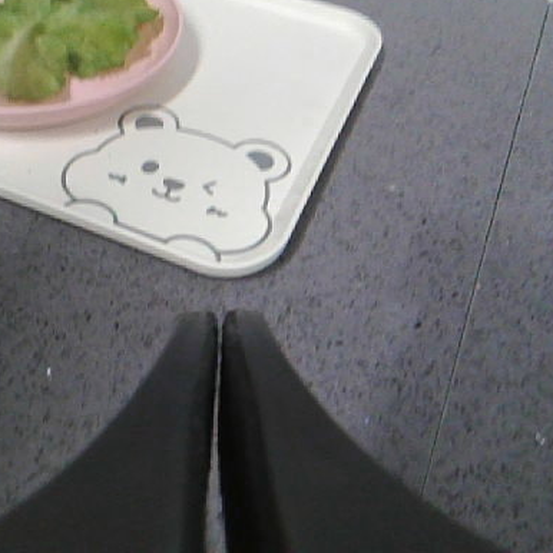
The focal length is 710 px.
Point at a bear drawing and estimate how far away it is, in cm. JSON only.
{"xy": [169, 181], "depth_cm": 38.3}
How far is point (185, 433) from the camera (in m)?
0.079
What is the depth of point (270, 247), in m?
0.352
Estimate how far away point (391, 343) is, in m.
0.322
